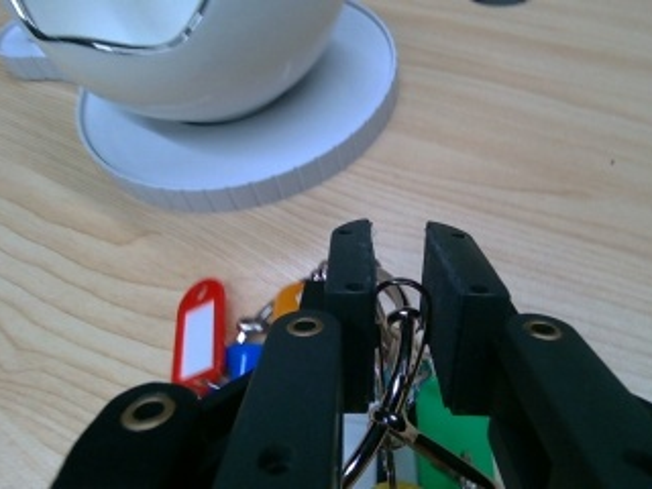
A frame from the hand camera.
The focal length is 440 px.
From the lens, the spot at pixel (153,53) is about 15.5 centimetres away.
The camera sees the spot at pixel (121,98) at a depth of 18.0 centimetres.
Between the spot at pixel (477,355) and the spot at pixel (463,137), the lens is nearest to the spot at pixel (477,355).
